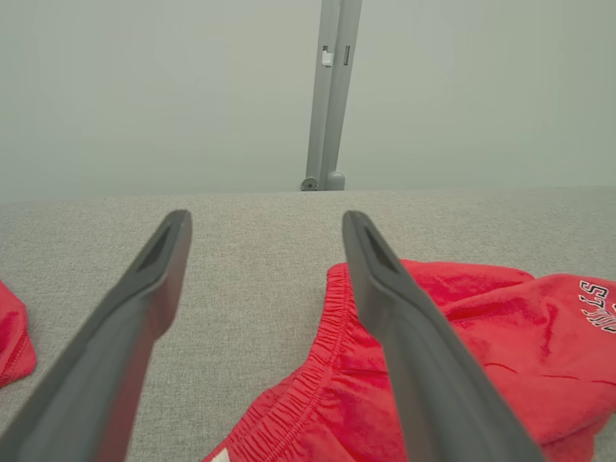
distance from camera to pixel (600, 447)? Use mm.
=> 254 mm.
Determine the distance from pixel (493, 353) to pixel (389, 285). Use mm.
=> 198 mm.
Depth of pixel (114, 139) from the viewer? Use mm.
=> 671 mm.
